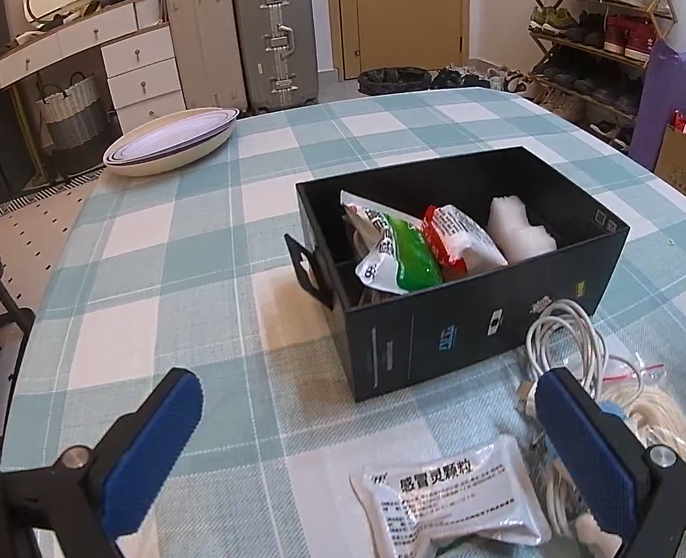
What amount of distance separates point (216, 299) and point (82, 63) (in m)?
2.180

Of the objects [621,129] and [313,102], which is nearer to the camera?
[621,129]

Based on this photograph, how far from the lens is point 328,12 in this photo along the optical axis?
1.933 metres

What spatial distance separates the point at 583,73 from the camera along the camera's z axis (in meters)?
1.308

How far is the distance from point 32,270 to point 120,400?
1.312 metres

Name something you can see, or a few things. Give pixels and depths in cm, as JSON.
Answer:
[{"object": "silver pouch", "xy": [451, 504], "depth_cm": 15.8}, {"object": "white roll", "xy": [521, 228], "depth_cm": 25.4}, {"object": "black box", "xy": [475, 335], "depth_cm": 20.2}, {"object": "red-and-white packet", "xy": [460, 235], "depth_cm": 23.8}, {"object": "green-and-white packet", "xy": [395, 251], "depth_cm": 21.3}, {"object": "checked tablecloth", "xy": [164, 278], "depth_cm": 30.4}]

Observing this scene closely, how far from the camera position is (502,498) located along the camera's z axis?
147 millimetres

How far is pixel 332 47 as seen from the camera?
2088mm

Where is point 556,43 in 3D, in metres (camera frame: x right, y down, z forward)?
(0.993, -1.101, 1.438)

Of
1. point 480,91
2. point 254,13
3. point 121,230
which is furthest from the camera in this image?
point 254,13

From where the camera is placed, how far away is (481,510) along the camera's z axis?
0.479 ft

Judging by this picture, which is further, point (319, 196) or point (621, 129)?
point (621, 129)

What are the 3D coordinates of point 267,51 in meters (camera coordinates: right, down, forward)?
(-0.357, -1.023, 1.577)

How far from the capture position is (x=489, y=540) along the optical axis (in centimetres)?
14.6

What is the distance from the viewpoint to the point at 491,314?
0.638 feet

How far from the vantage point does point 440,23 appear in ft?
6.953

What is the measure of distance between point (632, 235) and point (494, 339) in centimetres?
21.4

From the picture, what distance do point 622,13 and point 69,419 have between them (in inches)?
71.24
